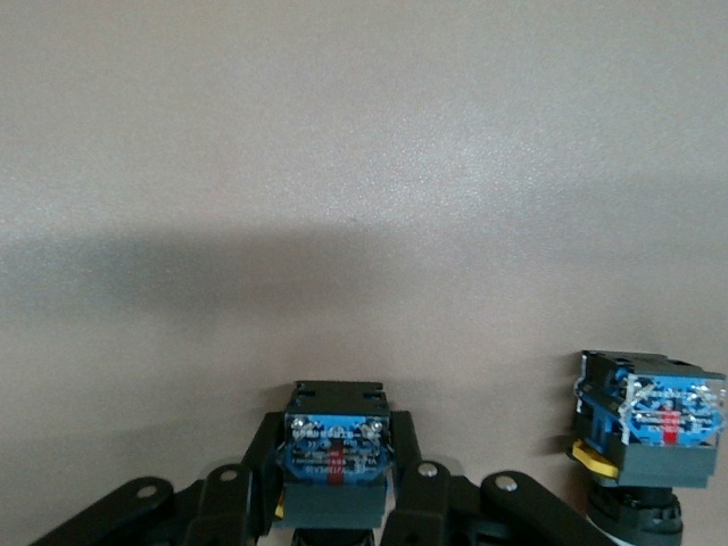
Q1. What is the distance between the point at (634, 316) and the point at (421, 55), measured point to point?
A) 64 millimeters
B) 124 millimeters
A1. B)

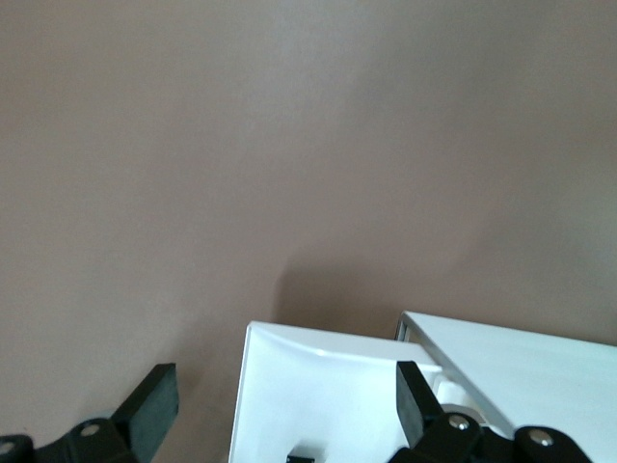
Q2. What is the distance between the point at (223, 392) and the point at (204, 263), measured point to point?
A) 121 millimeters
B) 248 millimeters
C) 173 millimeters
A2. C)

